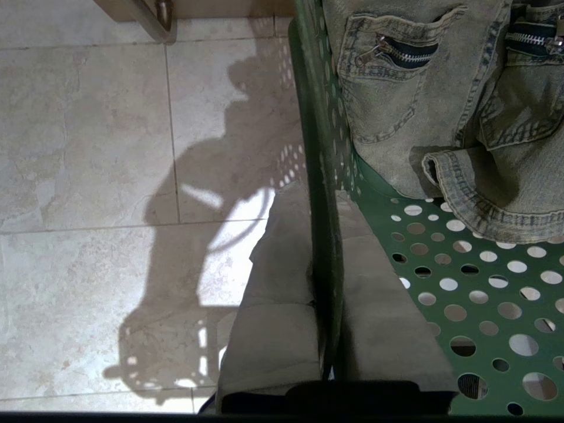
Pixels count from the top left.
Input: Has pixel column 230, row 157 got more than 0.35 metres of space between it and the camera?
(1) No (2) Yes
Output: 2
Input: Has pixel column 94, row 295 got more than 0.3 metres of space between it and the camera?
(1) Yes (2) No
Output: 1
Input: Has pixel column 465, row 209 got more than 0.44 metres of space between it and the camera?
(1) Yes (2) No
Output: 2
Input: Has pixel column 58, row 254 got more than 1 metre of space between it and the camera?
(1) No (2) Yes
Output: 1
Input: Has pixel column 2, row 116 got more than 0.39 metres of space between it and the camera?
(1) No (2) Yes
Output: 2
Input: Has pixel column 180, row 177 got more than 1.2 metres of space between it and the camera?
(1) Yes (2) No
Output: 2
